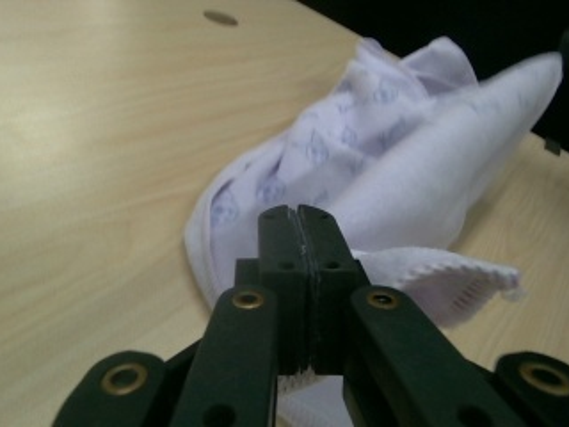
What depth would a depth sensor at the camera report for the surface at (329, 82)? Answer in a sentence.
Its depth is about 18.9 inches.
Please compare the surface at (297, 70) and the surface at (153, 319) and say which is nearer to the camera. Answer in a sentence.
The surface at (153, 319) is the nearer one.
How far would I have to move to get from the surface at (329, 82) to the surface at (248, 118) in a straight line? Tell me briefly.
~6.8 inches
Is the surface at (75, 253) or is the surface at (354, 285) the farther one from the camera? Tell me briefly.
The surface at (75, 253).
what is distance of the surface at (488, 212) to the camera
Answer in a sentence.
Its depth is about 14.4 inches.
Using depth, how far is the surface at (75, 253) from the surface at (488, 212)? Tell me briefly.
Around 13.5 inches.
